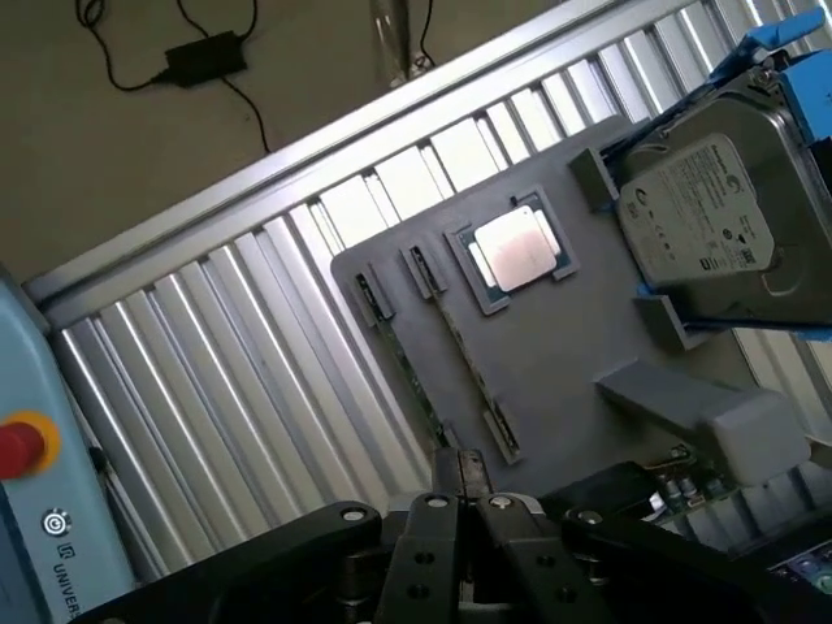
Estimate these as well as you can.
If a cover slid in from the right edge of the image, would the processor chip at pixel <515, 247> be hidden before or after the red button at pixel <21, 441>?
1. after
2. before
2. before
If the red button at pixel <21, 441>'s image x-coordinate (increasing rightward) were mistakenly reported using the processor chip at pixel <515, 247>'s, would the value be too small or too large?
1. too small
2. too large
2. too large
